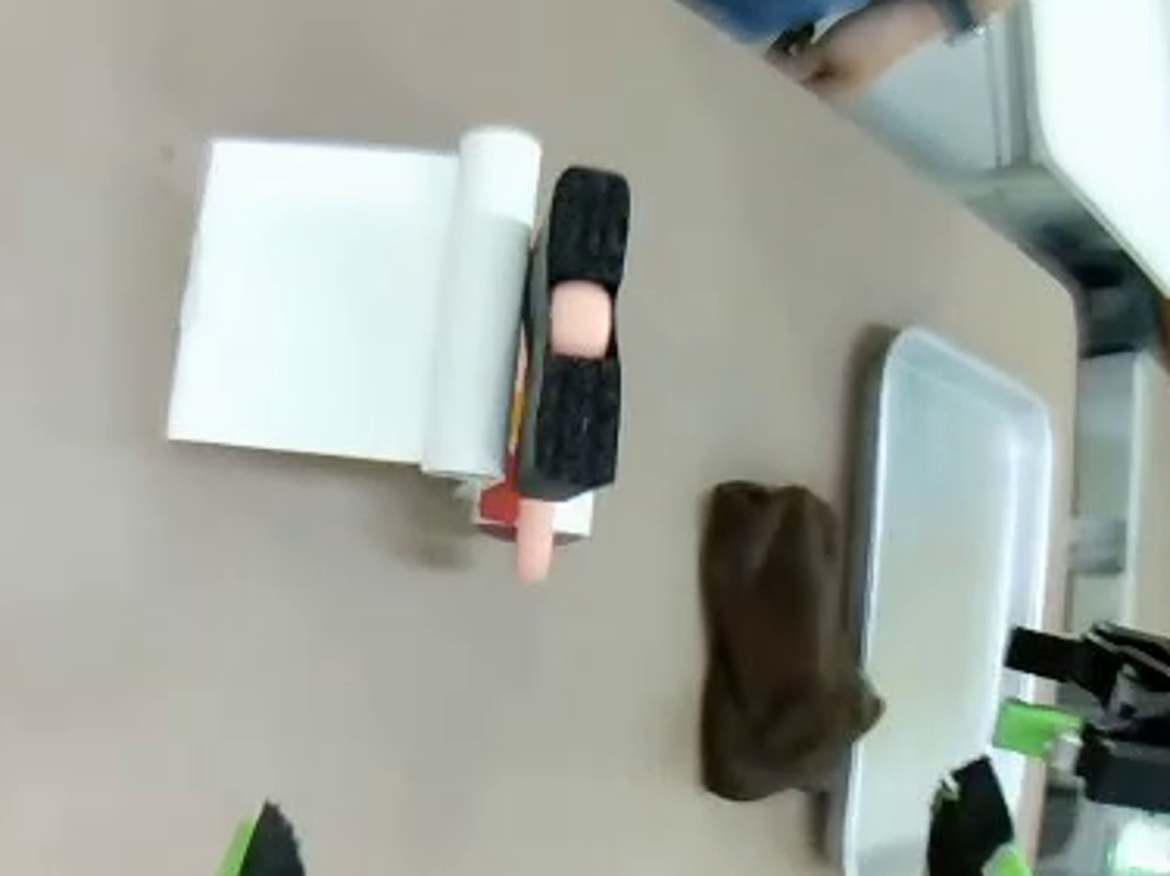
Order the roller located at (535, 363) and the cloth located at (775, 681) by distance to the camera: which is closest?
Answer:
The roller.
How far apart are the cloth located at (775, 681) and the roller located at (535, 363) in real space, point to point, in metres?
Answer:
0.324 metres.
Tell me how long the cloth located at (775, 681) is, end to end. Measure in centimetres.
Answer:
15.5 centimetres.
